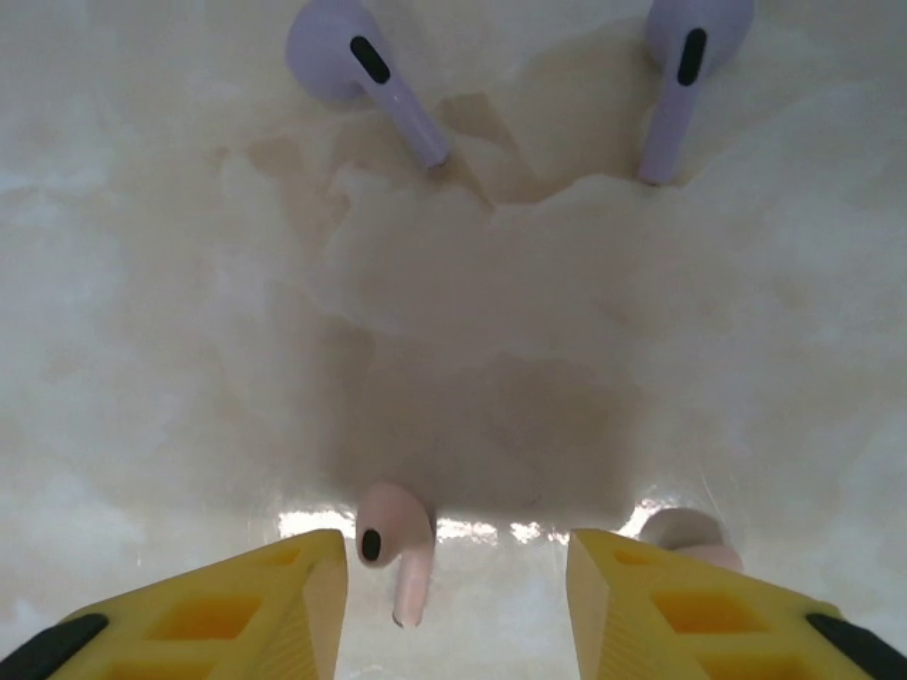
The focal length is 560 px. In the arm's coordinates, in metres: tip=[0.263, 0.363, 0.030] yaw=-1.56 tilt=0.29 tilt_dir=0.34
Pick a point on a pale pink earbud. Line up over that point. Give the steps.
Pale pink earbud: pixel (394, 527)
Where the gripper would land: (466, 501)
Gap right in the picture: about -0.013 m
Gap up in the picture: about -0.001 m
Picture right, in the arm's axes = (cos(yaw), sin(yaw)) = (cos(-1.56), sin(-1.56)) = (0.011, -1.000)
Picture up, in the arm's axes = (-sin(yaw), cos(yaw)) = (1.000, 0.011)
Move = gap right * picture right + gap up * picture up = -0.013 * (0.011, -1.000) + (-0.001) * (1.000, 0.011) = (-0.001, 0.013) m
Target = tip + move = (0.263, 0.363) + (-0.001, 0.013) = (0.262, 0.376) m
Length of the move = sqrt((-0.001)^2 + 0.013^2) = 0.013 m
Lined up before the move (within 0.02 m)? 0.013 < 0.02, so yes
